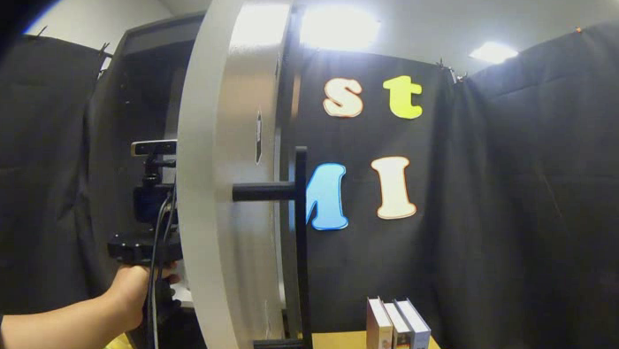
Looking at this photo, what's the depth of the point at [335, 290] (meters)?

0.946

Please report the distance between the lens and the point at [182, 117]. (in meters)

0.105

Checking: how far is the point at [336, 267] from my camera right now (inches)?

38.5

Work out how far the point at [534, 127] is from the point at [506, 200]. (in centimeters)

33.1

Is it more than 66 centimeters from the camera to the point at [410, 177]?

yes

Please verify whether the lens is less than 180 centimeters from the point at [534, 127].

yes

